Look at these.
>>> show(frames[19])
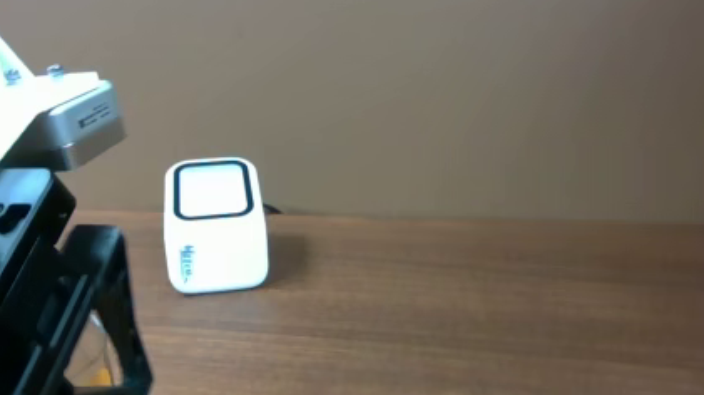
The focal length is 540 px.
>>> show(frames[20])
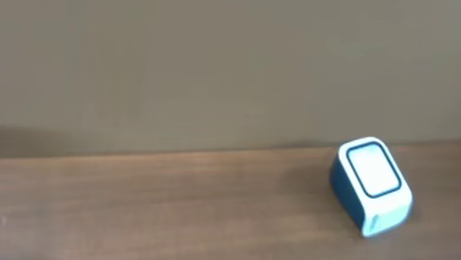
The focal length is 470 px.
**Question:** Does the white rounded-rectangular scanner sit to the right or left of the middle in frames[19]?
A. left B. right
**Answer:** A

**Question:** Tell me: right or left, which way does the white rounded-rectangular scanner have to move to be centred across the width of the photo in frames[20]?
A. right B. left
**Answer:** B

